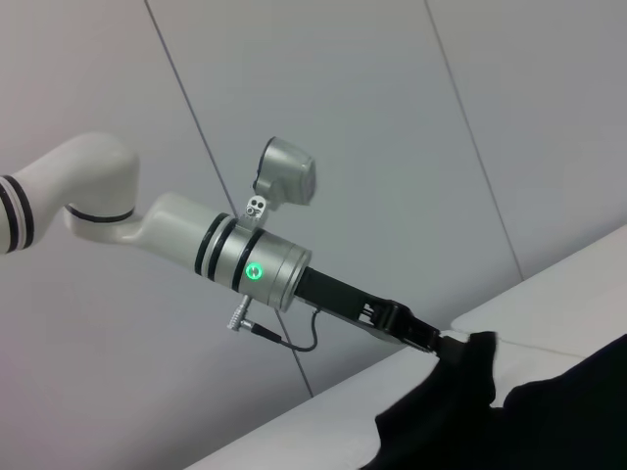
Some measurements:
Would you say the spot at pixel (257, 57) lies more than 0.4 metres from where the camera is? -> yes
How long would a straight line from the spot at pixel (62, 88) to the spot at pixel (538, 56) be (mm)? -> approx. 696 millimetres
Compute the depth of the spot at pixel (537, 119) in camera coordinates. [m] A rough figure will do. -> approx. 0.94 metres
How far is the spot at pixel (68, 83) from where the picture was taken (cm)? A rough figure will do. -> approx. 75 centimetres
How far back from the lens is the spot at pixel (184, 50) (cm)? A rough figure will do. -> approx. 78 centimetres
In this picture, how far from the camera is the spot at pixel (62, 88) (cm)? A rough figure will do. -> approx. 74 centimetres
